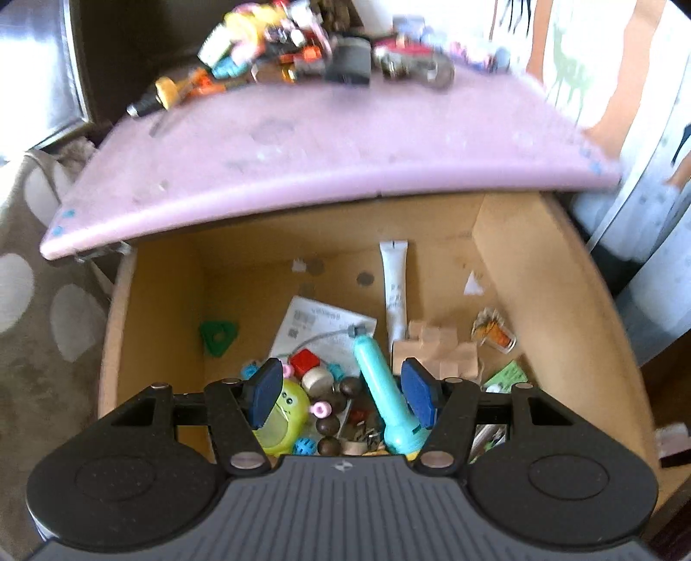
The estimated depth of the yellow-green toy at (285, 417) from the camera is 23.3 cm.
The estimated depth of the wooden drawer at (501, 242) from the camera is 31.6 cm.
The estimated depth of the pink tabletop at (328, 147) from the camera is 19.2 cm.
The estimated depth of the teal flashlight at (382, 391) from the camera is 24.6 cm.
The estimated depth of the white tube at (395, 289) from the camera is 34.1 cm.
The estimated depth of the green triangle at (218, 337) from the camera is 33.9 cm.
